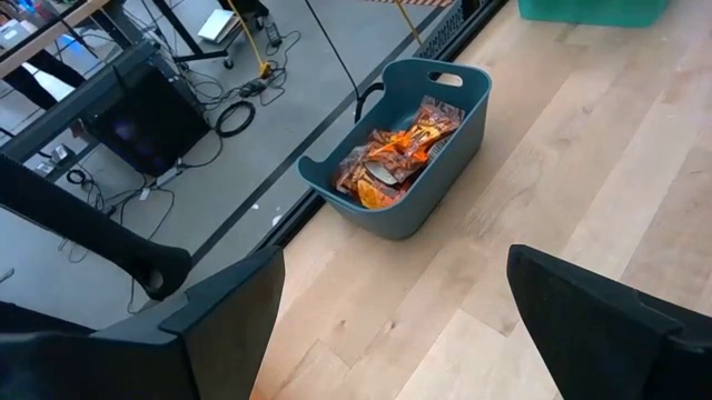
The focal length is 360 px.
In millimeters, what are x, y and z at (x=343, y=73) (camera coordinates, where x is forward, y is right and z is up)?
(2235, -96, 805)

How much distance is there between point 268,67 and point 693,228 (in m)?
2.61

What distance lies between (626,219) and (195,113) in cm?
243.0

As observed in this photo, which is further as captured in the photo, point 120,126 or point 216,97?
point 216,97

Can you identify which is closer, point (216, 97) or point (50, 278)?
point (50, 278)

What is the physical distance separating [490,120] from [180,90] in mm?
2255

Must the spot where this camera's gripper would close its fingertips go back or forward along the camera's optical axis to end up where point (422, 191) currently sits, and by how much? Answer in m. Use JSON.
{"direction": "forward", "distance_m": 0.232}

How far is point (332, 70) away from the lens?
7.539 ft

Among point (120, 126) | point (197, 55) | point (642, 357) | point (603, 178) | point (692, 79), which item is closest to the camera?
point (642, 357)

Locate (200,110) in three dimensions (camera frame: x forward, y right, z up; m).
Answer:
(2.390, -1.051, 0.619)

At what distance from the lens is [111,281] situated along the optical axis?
183.8 centimetres

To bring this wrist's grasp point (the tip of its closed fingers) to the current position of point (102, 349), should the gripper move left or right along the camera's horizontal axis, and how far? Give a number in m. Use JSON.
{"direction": "left", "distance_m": 0.041}

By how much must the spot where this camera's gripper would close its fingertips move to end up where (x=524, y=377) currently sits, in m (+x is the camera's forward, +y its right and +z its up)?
(0.169, 0.119, -0.116)

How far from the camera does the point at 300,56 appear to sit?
2552 millimetres

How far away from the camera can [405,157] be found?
38.8 cm

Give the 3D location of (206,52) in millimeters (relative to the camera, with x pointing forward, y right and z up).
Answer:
(2873, -1221, 1210)

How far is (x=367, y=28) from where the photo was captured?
2.50 metres

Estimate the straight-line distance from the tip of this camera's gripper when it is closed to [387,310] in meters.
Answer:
0.25

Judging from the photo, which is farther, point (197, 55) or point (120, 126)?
point (197, 55)

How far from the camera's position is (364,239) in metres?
0.41

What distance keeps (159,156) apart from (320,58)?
1218 mm

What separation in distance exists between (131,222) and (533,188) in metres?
2.30

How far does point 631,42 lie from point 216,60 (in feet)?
10.19

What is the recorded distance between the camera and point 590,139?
379mm

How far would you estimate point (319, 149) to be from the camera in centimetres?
188.2

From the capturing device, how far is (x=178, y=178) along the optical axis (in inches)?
85.99

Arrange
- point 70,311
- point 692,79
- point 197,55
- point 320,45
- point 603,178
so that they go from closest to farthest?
point 603,178, point 692,79, point 70,311, point 320,45, point 197,55
